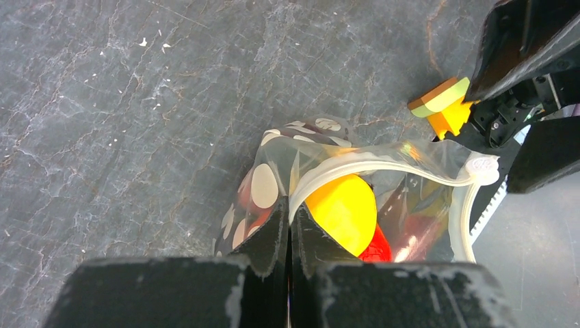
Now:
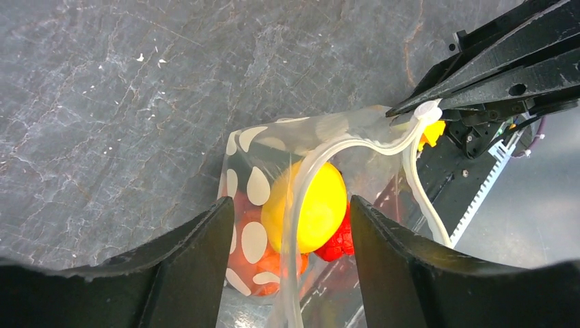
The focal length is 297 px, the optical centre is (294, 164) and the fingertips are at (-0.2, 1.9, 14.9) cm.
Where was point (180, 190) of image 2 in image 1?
[189, 183]
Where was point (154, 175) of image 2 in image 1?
[162, 168]
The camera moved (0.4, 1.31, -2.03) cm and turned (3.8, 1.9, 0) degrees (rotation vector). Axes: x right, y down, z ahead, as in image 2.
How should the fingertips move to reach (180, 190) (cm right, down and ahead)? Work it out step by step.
Match in image 1: (189, 183)
Lens distortion: small
With the camera's turn undone = (189, 183) rotated by (-3.8, -1.9, 0) degrees = (177, 203)
Disparity in y = 203 - 190 = 13 px
Pixels from centre = 203 - 164 = 39 px
Depth = (focal length × move down - pixels from centre × move ahead) / disparity = (297 × 1.31 - 39 × (-2.03)) / 13 = (389.07 - (-79.17)) / 13 = 468.24 / 13 = 36.0 cm
Right of the camera = (x - centre x) × depth / focal length = (180 - 294) × 36.0 / 297 = -13.8 cm
Down from the camera = (y - centre y) × depth / focal length = (190 - 164) × 36.0 / 297 = 3.2 cm
Offset = (right, down, depth) - fingertips = (-13.8, 3.2, 36.0) - (-0.2, 1.9, 14.9) = (-13.6, 1.3, 21.1) cm
Would the fingertips close on that exact spot? no
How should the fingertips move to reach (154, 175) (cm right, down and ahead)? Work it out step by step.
Match in image 1: (162, 168)
Lens distortion: small
With the camera's turn undone = (162, 168) rotated by (-3.8, -1.9, 0) degrees = (150, 188)
Disparity in y = 188 - 175 = 13 px
Pixels from centre = 188 - 164 = 24 px
Depth = (focal length × move down - pixels from centre × move ahead) / disparity = (297 × 1.31 - 24 × (-2.03)) / 13 = (389.07 - (-48.72)) / 13 = 437.79 / 13 = 33.7 cm
Right of the camera = (x - centre x) × depth / focal length = (154 - 294) × 33.7 / 297 = -15.9 cm
Down from the camera = (y - centre y) × depth / focal length = (175 - 164) × 33.7 / 297 = 1.2 cm
Offset = (right, down, depth) - fingertips = (-15.9, 1.2, 33.7) - (-0.2, 1.9, 14.9) = (-15.7, -0.7, 18.8) cm
Would the fingertips close on that exact spot? no
